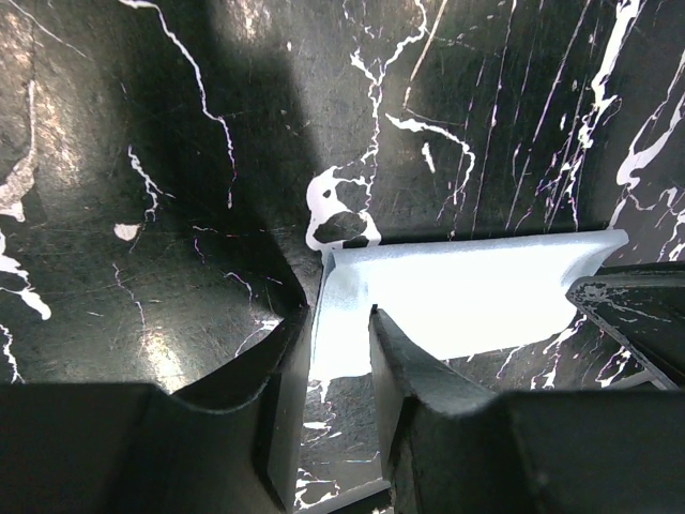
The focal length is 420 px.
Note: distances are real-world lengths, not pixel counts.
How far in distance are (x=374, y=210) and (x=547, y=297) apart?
108 millimetres

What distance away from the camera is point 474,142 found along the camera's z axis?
13.5cm

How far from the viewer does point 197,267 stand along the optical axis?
12.5cm

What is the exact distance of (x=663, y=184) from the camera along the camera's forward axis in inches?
7.21

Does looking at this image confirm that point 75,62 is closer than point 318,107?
Yes

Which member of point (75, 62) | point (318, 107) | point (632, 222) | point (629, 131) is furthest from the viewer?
point (632, 222)

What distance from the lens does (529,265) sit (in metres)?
0.17

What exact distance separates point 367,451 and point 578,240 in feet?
0.49

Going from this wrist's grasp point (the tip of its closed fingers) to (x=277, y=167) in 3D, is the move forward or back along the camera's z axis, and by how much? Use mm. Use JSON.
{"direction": "back", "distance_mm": 33}

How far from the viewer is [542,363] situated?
23.9 cm

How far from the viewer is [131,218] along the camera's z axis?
110 mm

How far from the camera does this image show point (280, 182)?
0.12m

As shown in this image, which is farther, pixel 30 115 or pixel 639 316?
pixel 639 316

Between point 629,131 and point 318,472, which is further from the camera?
point 318,472

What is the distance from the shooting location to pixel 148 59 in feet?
0.30

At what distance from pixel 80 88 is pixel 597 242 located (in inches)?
7.61

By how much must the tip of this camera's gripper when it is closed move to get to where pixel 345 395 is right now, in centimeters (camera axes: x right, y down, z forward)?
(0.2, 4.2, 4.0)

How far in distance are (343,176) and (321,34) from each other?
3.9 centimetres

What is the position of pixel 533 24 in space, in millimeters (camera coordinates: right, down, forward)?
(55, -68, 119)

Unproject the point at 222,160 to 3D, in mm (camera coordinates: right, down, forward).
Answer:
(-32, -27, 110)

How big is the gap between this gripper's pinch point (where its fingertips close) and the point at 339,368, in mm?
36

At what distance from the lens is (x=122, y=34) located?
8.7cm

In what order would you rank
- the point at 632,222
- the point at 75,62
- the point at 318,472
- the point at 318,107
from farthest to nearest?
the point at 318,472 → the point at 632,222 → the point at 318,107 → the point at 75,62

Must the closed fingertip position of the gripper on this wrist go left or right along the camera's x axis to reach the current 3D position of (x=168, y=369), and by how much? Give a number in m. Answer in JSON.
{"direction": "left", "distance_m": 0.059}

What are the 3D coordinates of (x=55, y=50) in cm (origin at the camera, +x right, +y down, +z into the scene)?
(-6.0, -4.3, 8.5)

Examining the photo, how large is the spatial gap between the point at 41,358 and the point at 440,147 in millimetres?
138

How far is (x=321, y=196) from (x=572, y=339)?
7.35 inches
